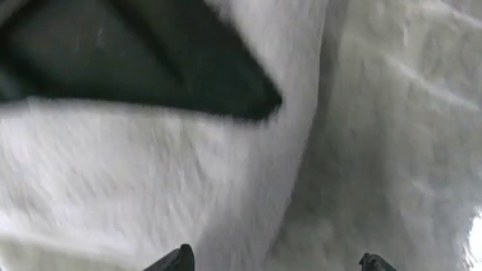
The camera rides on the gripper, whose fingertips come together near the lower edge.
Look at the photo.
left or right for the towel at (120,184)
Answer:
Left.
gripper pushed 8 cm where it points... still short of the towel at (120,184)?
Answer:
Nope.
